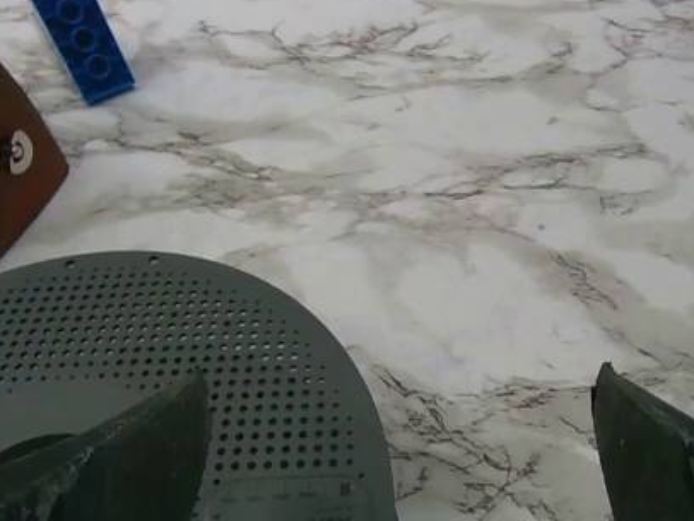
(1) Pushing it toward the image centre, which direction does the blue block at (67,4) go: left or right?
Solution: Right.
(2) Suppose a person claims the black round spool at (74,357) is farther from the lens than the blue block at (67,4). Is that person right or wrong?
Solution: Wrong.
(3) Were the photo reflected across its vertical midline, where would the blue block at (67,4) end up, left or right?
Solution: Right.
